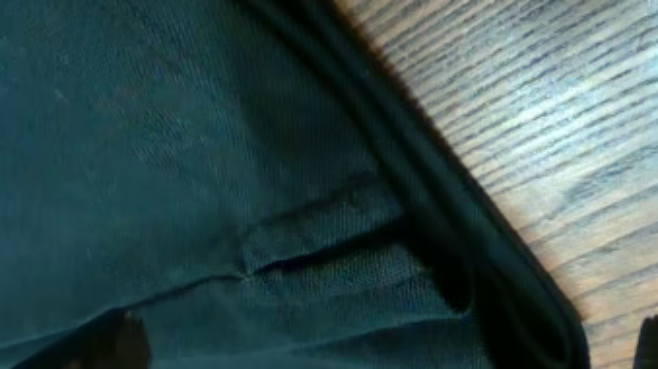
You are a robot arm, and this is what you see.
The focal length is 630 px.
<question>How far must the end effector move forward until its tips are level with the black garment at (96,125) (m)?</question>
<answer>0.056 m.</answer>
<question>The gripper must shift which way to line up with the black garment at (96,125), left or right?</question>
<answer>Left.</answer>
